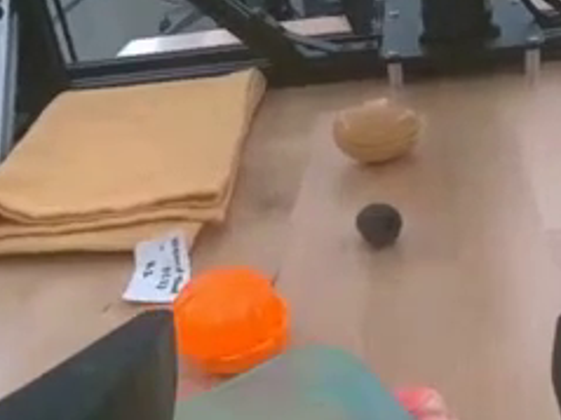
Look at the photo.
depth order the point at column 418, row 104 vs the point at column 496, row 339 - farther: point at column 418, row 104
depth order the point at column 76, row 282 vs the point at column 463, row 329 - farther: point at column 76, row 282
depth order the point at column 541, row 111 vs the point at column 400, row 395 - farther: point at column 541, row 111
